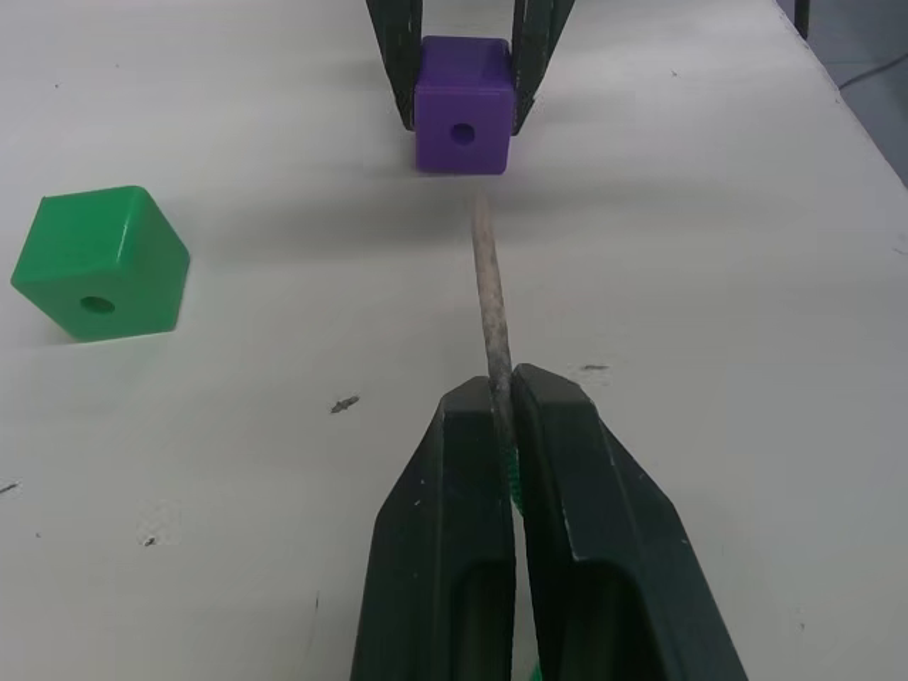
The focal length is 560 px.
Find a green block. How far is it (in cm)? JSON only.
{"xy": [102, 263], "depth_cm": 13.4}
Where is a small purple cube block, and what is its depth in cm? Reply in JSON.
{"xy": [464, 85], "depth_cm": 15.8}
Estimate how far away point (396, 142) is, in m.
0.19
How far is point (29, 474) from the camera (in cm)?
13.5
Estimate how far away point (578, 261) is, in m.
0.16
